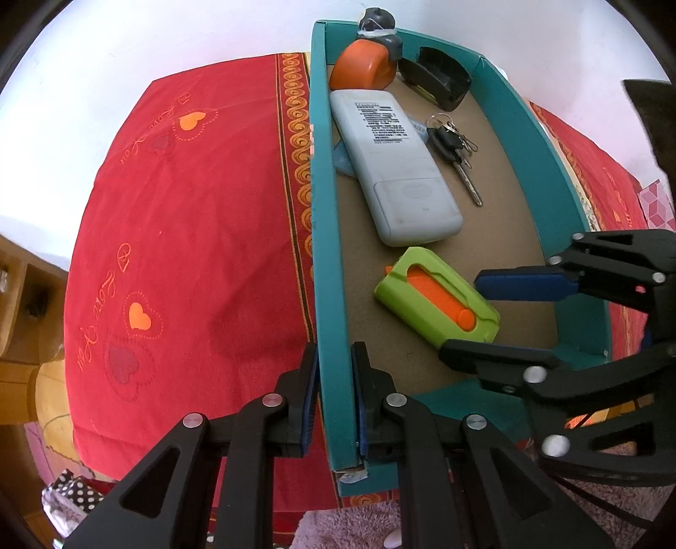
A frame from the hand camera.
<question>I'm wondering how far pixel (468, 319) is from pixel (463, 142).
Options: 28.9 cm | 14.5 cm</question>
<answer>14.5 cm</answer>
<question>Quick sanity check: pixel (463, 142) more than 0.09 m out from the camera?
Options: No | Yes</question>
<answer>Yes</answer>
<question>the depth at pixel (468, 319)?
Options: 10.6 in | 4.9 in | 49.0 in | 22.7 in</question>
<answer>4.9 in</answer>
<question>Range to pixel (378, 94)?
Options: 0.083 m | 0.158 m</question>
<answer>0.158 m</answer>
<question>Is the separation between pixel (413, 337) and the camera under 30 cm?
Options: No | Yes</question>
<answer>Yes</answer>
